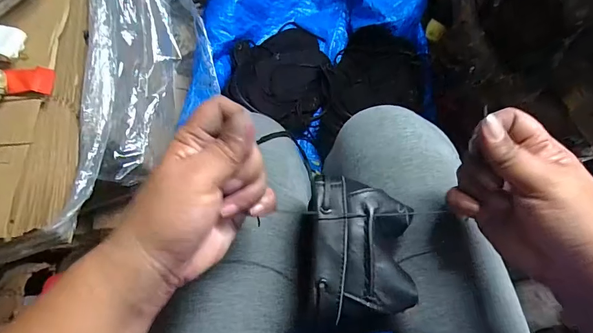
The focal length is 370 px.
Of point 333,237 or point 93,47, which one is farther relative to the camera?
point 93,47

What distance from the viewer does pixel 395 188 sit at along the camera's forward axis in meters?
0.326

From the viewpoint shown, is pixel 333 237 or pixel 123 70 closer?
pixel 333 237

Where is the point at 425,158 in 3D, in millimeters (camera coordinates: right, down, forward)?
(113, -7, 329)

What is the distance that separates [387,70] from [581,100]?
37.3cm

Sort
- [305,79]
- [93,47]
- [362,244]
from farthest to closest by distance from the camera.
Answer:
[305,79] > [93,47] > [362,244]

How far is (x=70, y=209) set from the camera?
33.5cm

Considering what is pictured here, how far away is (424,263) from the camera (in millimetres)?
308

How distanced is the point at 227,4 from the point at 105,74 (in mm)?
459

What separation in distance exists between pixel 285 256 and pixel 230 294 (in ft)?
0.180

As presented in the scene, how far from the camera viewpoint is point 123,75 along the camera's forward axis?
395 millimetres

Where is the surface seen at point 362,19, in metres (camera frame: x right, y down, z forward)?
(0.141, -0.316, 0.806)

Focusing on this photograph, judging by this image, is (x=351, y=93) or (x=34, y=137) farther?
(x=351, y=93)

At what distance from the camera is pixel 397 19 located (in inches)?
29.60

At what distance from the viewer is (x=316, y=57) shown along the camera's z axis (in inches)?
32.61

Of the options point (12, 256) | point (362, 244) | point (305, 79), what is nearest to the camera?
point (362, 244)

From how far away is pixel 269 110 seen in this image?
802 millimetres

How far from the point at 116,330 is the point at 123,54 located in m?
0.290

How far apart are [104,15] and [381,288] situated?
374mm

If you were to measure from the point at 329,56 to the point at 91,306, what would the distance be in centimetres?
73.8

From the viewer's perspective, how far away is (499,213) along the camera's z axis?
26.9cm

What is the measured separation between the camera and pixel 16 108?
323 millimetres

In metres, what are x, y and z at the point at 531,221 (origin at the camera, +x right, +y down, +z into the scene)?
(0.149, 0.035, 0.237)
